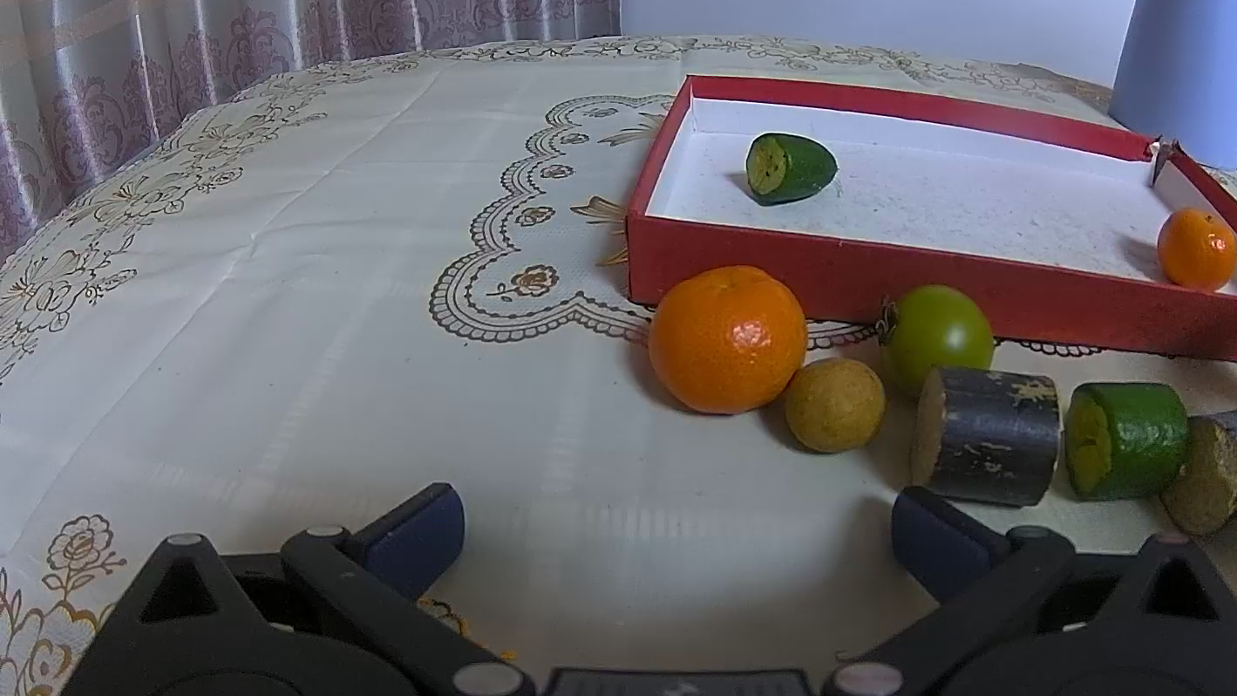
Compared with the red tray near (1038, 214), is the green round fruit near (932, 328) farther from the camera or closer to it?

closer

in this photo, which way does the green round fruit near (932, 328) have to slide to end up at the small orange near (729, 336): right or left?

left

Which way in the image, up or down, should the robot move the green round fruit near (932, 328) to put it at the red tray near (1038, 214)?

up

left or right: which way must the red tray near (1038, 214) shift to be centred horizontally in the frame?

left

